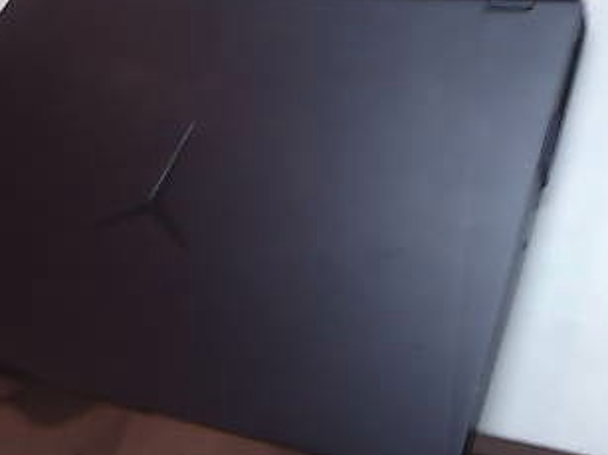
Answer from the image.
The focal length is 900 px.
[request] If I drew a straight line from point (353,337) to point (583,228), how long would it be, in cm?
[reply] 11.3
[request] Where along the depth axis is point (353,337), counting from the camera, in cm?
[reply] 36.4
[request] What is the Euclidean distance between point (529,355) and point (302,200), in cm?
[reply] 12.5
[request] What distance separates point (529,355) from the camera, in cm?
[reply] 36.3
[request] What is the true 3D distance from point (563,349) to point (519,448), in cm?
[reply] 4.2
